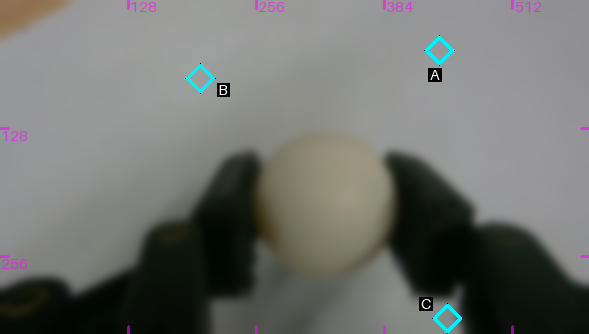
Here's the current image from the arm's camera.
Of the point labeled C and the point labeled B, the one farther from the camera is the point labeled B.
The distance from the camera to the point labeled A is 182 millimetres.
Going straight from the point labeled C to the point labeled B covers 159 millimetres.
